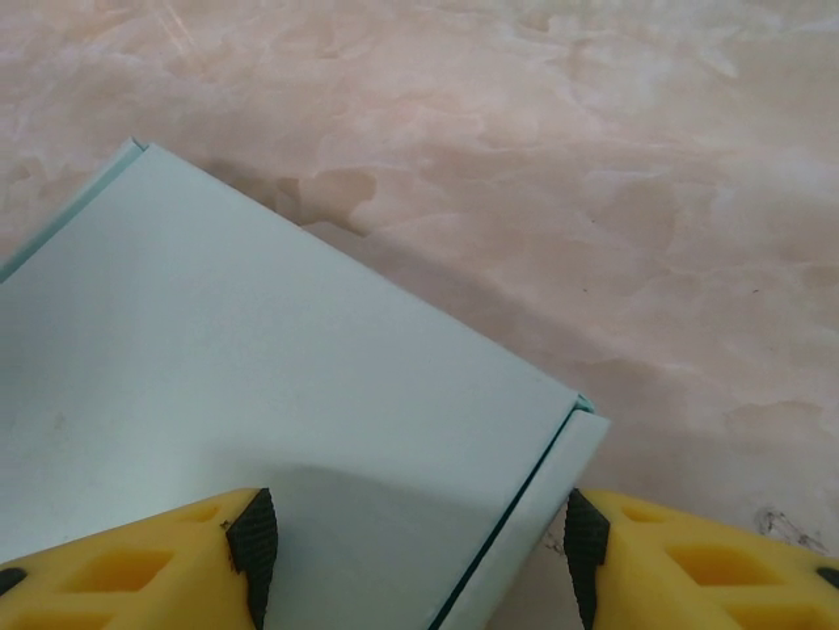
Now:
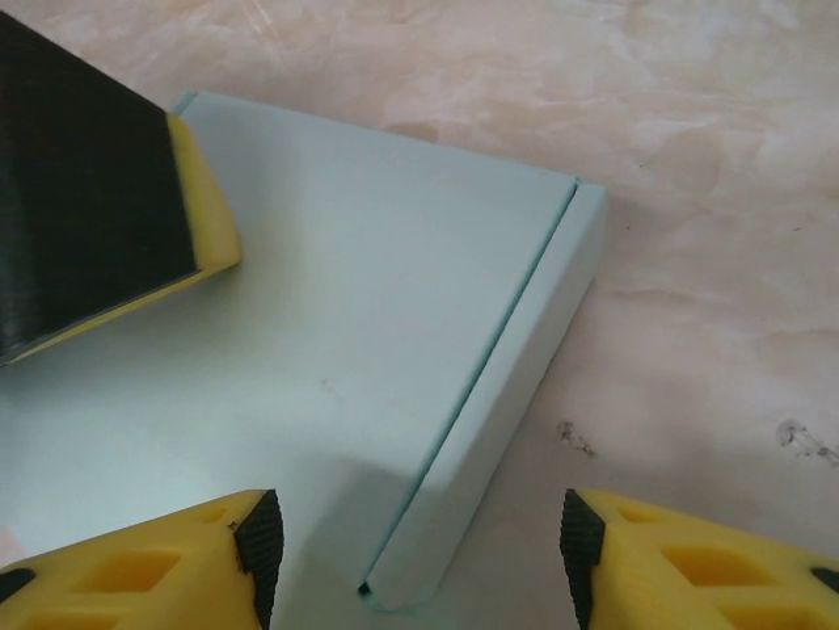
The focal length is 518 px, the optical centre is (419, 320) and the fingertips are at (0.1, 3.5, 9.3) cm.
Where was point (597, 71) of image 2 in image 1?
[540, 115]
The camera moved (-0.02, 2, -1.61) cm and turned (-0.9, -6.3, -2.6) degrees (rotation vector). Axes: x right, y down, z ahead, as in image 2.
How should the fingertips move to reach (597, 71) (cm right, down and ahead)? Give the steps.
Match in image 1: (540, 115)
Lens distortion: small
Corrected for the turn = (540, 115) rotated by (0.9, 6.3, 2.6) degrees = (613, 106)
Shift in y = 106 − 71 = 35 px
Pixels from centre = 106 − 320 = -214 px
Depth = (focal length × move down − pixels from centre × move ahead) ÷ shift = (518 × 2 − (-214) × (-1.61)) ÷ 35 = (1036 − 344.54) ÷ 35 = 691.46 ÷ 35 = 19.8 cm
Right of the camera = (x − centre x) × depth ÷ focal length = (597 − 419) × 19.8 ÷ 518 = 6.8 cm
Down from the camera = (y − centre y) × depth ÷ focal length = (71 − 320) × 19.8 ÷ 518 = -9.5 cm
Offset = (right, down, depth) − fingertips = (6.8, -9.5, 19.8) − (0.1, 3.5, 9.3) = (6.7, -13.0, 10.5) cm
Would closing now pinch that exact spot? no
